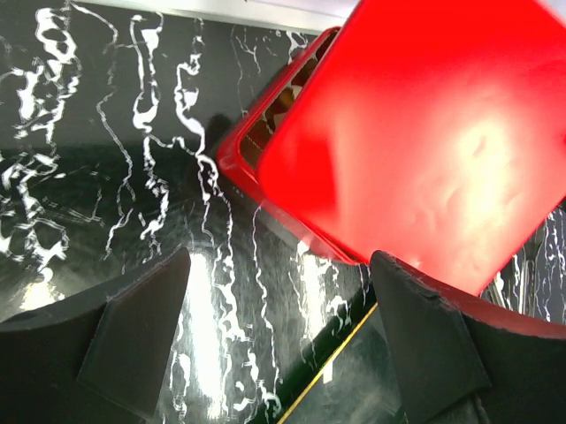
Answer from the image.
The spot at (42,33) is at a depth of 28.1 centimetres.
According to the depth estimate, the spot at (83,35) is 29.3 centimetres from the camera.
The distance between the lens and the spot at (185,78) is 33.2 centimetres.
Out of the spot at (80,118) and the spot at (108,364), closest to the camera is the spot at (108,364).
